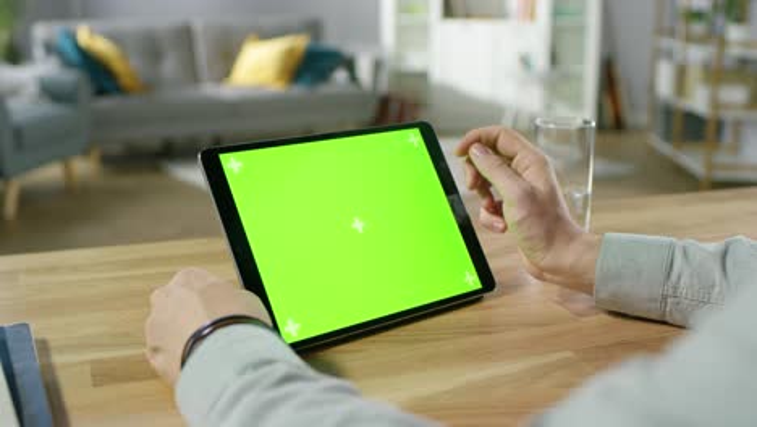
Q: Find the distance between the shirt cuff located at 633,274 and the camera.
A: About 1263 millimeters.
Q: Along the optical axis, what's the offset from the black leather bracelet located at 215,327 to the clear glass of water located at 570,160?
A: The clear glass of water located at 570,160 is farther by 429 millimeters.
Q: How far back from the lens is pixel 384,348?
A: Maybe 1181 millimeters.
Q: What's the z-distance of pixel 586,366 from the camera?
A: I'd estimate 1155 millimeters.
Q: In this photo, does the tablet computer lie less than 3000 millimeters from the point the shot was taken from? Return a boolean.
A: True
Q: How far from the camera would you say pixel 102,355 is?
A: About 1180 millimeters from the camera.
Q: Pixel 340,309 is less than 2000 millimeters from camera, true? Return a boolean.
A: True
